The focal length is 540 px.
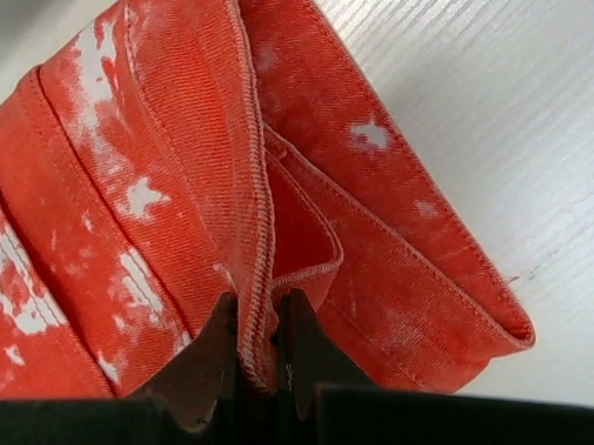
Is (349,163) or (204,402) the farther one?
(349,163)

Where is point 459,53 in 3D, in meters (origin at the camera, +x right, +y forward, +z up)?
(0.055, 0.189, 0.058)

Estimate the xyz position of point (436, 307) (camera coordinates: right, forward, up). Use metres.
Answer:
(0.051, 0.203, -0.031)

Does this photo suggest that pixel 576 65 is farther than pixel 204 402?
Yes

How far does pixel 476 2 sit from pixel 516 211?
0.07m

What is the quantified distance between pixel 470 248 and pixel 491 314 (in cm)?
2.6

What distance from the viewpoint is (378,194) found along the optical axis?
0.657 ft

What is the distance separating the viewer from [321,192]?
0.20 meters

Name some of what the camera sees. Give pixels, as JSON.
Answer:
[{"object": "trousers", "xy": [153, 163]}]

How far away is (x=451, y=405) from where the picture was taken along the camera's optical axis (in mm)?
35

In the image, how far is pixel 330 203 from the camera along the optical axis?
0.641 ft

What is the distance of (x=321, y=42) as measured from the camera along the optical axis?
0.621 feet

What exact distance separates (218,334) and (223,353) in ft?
0.04

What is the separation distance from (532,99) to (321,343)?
0.13m

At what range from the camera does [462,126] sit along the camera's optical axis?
0.644ft

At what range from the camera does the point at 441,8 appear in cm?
18.6

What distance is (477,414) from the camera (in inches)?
1.35

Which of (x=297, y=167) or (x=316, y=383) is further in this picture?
(x=297, y=167)
